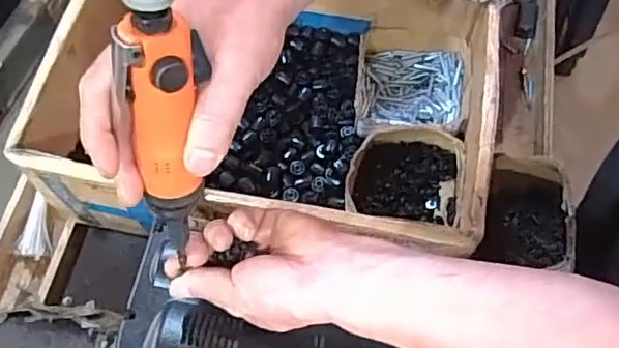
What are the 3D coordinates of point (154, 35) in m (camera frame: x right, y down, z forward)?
(-0.077, -0.069, 0.297)

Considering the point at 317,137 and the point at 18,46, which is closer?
the point at 317,137

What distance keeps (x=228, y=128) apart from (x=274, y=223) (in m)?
0.143

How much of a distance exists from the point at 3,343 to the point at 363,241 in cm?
36.3

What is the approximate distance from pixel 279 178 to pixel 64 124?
0.896 feet

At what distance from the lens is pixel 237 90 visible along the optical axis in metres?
0.341

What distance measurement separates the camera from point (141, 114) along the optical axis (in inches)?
12.88

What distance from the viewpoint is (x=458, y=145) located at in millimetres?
739

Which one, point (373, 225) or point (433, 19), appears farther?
point (433, 19)

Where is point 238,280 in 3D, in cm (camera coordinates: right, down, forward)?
(-5.1, 7.7, 43.0)

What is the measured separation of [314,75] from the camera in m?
0.836

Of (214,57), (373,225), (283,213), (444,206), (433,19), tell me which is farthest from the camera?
(433,19)

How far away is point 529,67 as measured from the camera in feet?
3.086

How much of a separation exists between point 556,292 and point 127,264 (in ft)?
1.722

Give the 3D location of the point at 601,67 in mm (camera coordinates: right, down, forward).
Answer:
(774, -281, 1571)

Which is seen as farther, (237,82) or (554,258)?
(554,258)

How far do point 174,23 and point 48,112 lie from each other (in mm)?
435

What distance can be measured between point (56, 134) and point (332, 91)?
36.0 cm

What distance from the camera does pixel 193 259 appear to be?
17.64 inches

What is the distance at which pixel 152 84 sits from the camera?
31.3 cm

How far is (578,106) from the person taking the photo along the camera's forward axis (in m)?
1.600

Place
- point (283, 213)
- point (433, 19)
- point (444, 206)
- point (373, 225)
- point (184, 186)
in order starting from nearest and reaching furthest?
1. point (184, 186)
2. point (283, 213)
3. point (373, 225)
4. point (444, 206)
5. point (433, 19)

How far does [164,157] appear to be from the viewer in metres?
0.349
